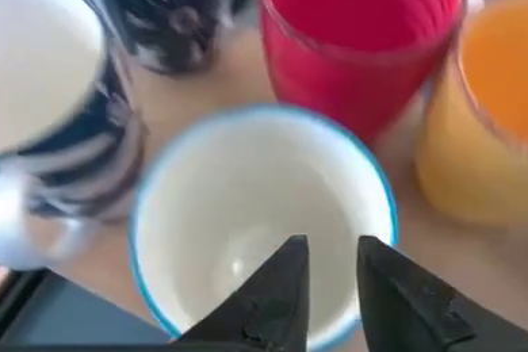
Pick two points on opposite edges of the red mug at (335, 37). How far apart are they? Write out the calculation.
True size: about 7.9 cm
Edge pixels: (263, 37), (452, 37)
Size in the image = 452 - 263 = 189 px
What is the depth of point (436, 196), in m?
0.235
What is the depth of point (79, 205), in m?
0.196
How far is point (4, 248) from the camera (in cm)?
15.1
